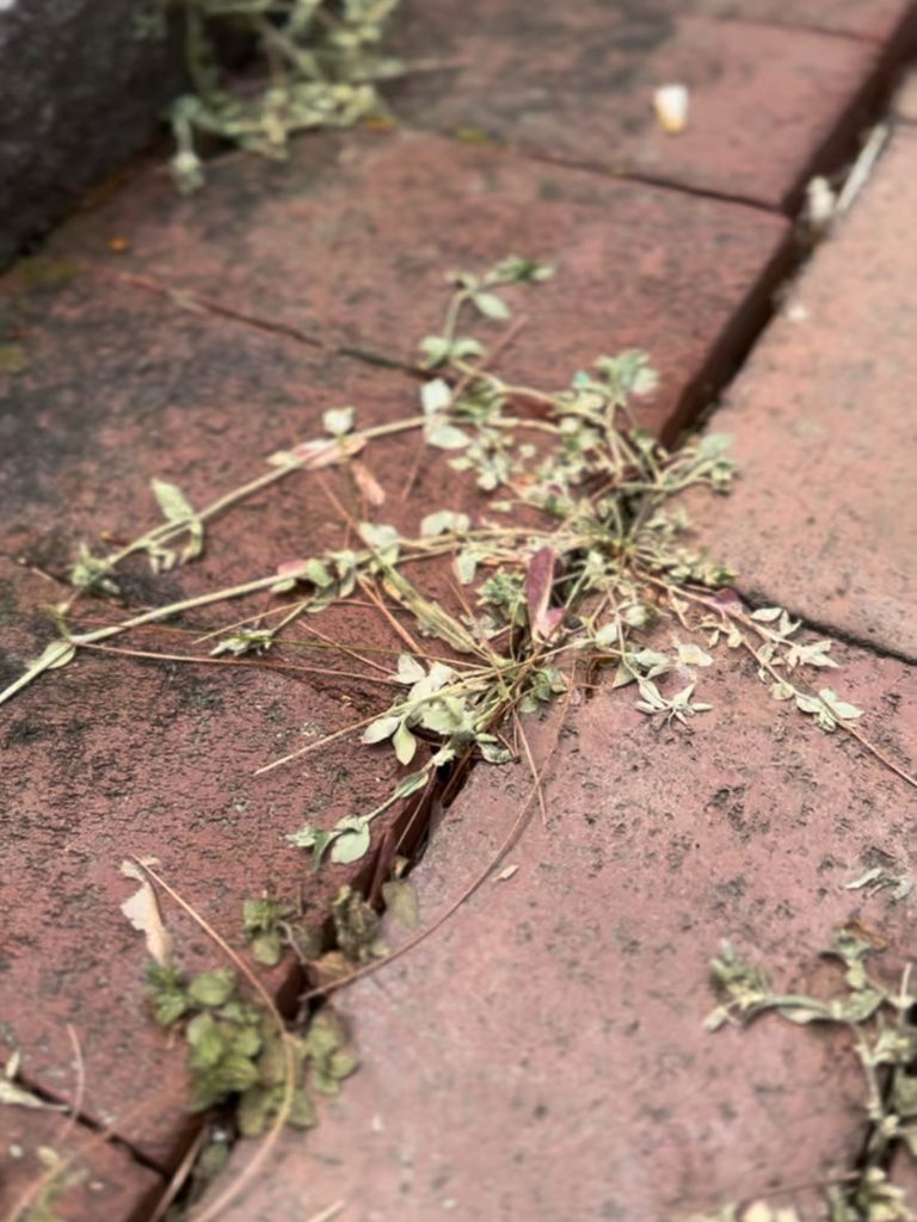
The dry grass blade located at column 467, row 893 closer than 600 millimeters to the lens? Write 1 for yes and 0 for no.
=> 1
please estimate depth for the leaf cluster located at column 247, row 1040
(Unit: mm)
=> 284 millimeters
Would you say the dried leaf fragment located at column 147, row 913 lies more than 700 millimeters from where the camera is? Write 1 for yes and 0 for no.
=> 0
